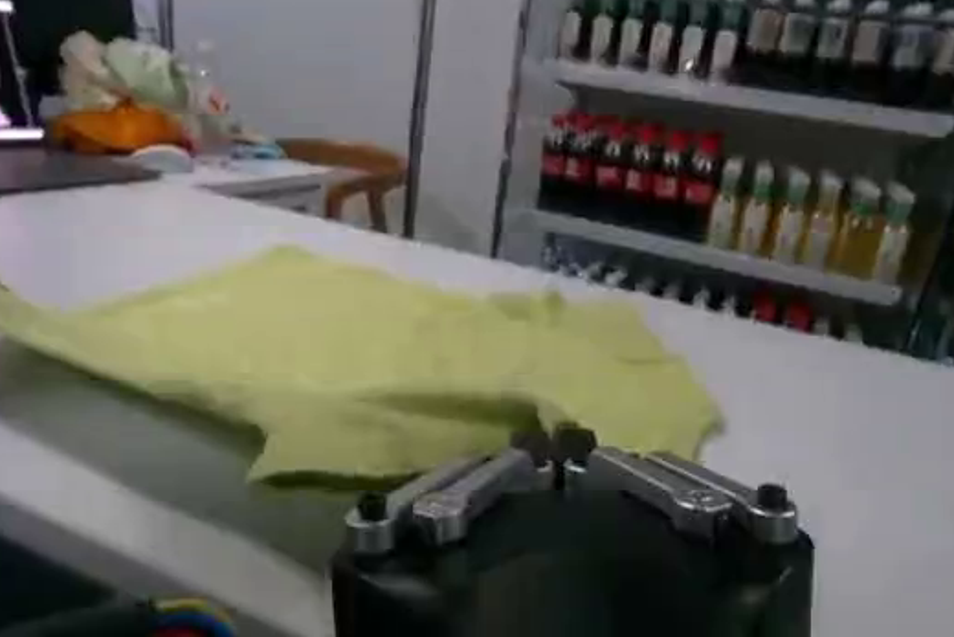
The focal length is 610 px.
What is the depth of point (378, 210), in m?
1.792
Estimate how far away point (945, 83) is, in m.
1.213
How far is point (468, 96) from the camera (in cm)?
211.9
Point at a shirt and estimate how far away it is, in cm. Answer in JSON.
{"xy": [347, 357], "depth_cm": 49.3}
